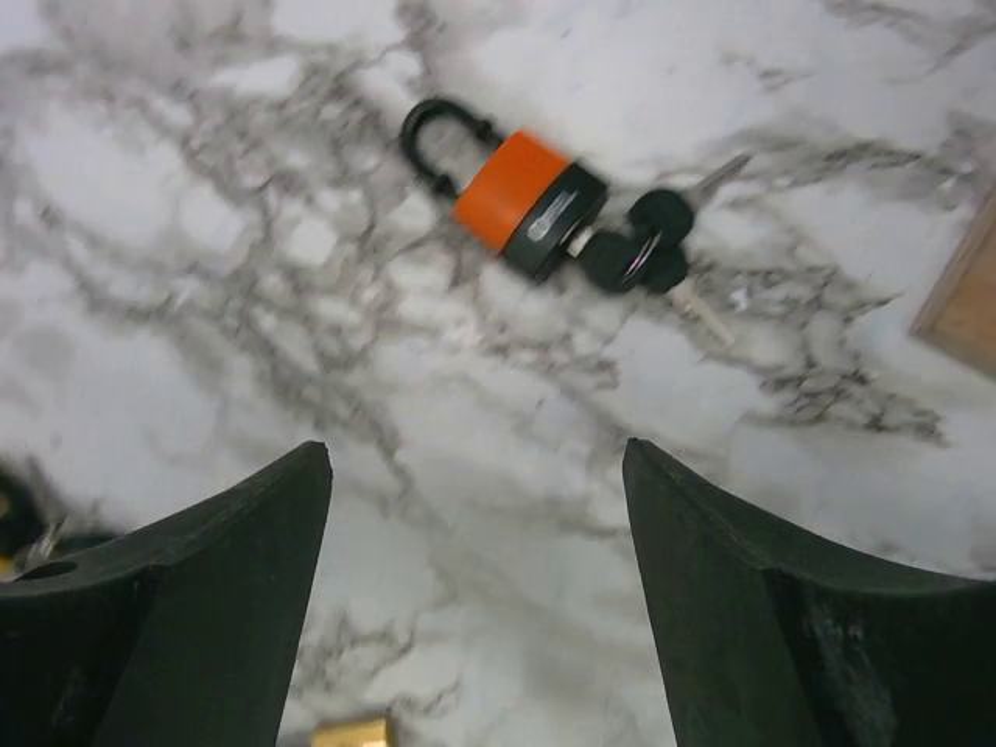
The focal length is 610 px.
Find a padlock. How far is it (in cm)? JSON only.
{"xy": [531, 198], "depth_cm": 21.9}
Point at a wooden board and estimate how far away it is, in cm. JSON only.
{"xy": [956, 319], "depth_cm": 21.1}
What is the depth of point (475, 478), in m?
0.242
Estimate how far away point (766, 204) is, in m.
0.233
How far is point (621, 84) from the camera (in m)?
0.239
